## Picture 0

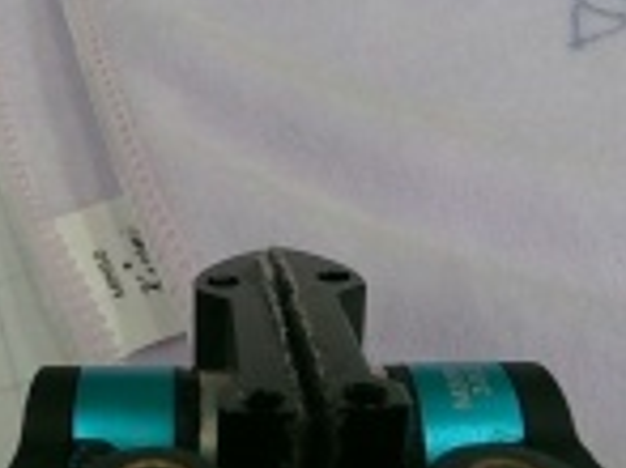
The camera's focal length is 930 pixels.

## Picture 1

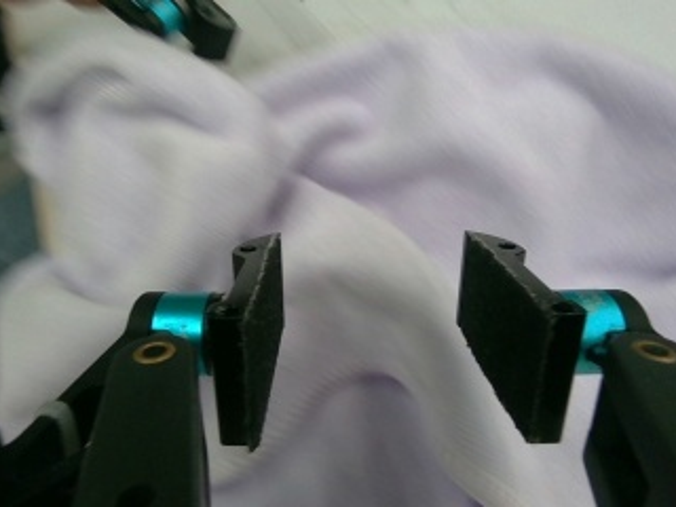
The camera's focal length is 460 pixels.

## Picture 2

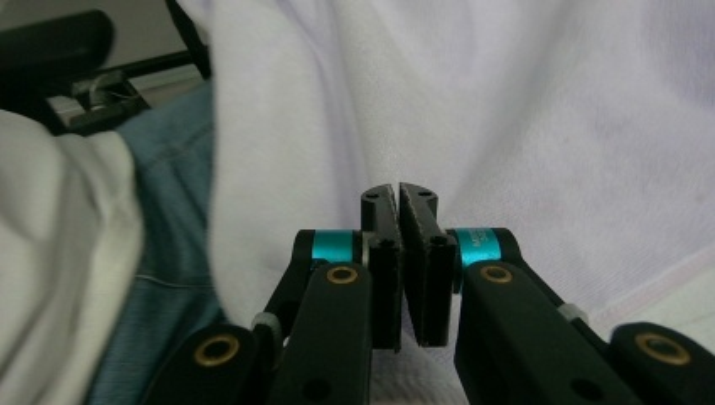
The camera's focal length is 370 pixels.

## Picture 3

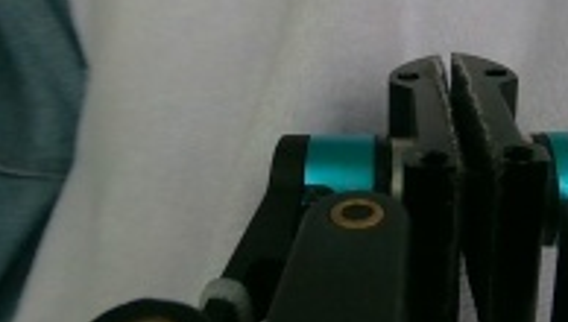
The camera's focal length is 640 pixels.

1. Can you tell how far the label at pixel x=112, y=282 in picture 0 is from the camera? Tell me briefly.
5.7 in from the camera.
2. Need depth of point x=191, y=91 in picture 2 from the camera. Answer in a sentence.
The camera is 15.1 in from point x=191, y=91 in picture 2.
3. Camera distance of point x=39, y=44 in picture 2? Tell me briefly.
Close to 13.8 in.
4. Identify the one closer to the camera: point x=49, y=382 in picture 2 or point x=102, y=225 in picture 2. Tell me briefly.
Looks like point x=49, y=382 in picture 2.
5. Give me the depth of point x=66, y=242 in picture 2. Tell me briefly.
8.8 in, roughly.
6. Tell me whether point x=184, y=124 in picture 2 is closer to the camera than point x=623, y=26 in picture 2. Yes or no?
no
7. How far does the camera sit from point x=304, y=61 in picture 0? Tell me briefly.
Estimated at 6.9 in.
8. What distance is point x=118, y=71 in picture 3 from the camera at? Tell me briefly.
6.8 in from the camera.
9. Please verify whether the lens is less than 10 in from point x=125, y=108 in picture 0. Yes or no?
yes
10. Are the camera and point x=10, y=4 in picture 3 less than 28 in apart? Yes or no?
yes
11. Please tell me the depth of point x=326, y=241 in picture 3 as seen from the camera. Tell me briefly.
2.7 in.
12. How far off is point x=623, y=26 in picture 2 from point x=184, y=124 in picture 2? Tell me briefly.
Around 13.6 in.
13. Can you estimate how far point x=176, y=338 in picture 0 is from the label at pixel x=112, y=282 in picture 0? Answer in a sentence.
It's about 0.6 in.
